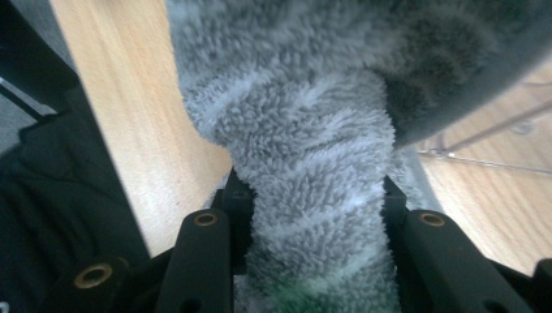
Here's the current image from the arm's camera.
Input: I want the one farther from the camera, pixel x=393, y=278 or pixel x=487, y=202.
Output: Between pixel x=393, y=278 and pixel x=487, y=202, the one lying at greater depth is pixel x=487, y=202.
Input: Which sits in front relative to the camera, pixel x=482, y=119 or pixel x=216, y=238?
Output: Looking at pixel x=482, y=119 and pixel x=216, y=238, the camera sits closer to pixel x=216, y=238.
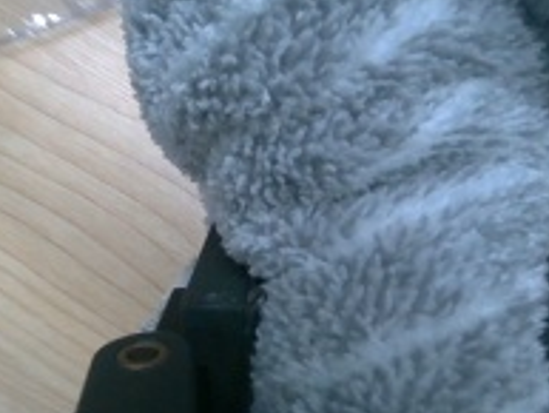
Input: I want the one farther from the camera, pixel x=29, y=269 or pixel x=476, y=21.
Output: Between pixel x=29, y=269 and pixel x=476, y=21, the one lying at greater depth is pixel x=29, y=269.
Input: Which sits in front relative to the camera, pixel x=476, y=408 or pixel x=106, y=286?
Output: Looking at pixel x=476, y=408 and pixel x=106, y=286, the camera sits closer to pixel x=476, y=408.
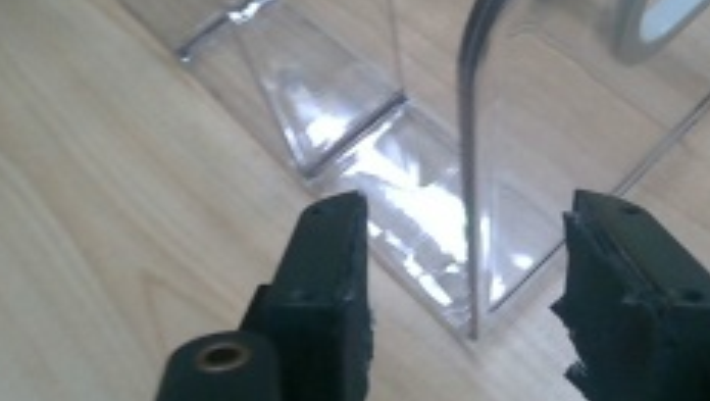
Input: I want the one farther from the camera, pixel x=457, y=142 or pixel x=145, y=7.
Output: Between pixel x=457, y=142 and pixel x=145, y=7, the one lying at greater depth is pixel x=145, y=7.
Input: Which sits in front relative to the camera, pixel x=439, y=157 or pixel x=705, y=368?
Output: Looking at pixel x=439, y=157 and pixel x=705, y=368, the camera sits closer to pixel x=705, y=368.
